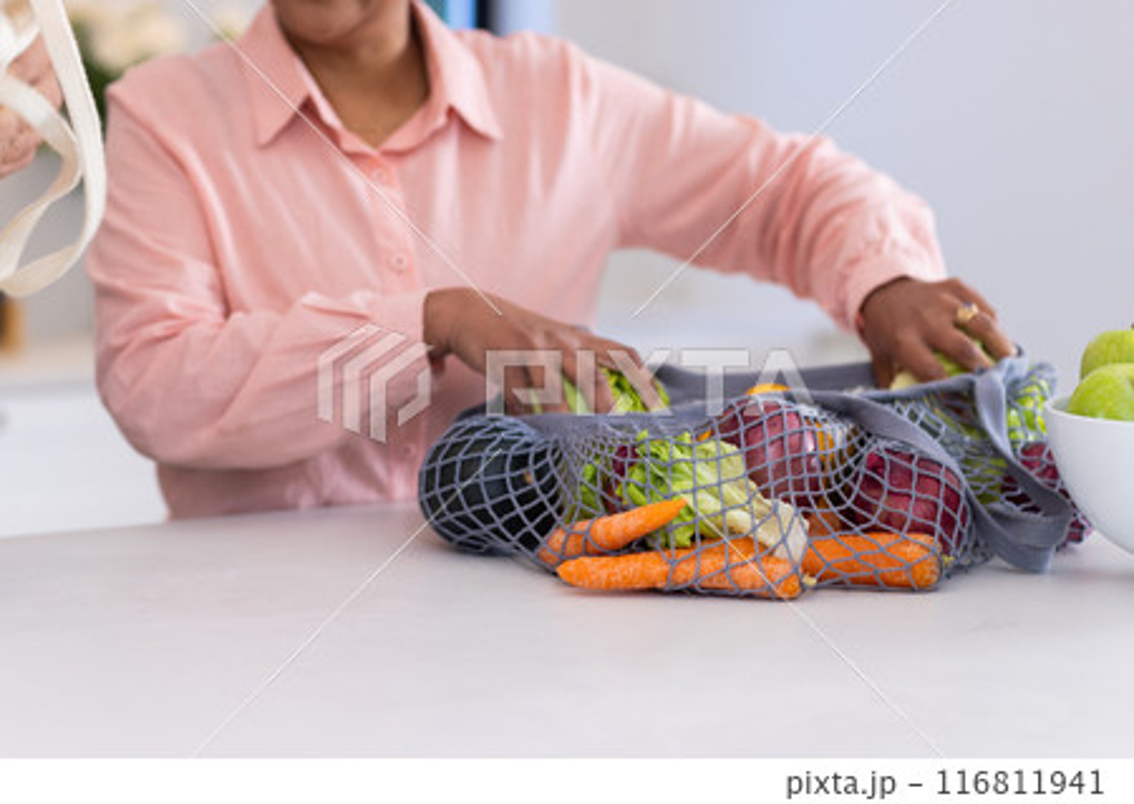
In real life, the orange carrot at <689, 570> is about 0.16 metres long.
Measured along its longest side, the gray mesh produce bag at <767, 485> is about 0.44 metres.
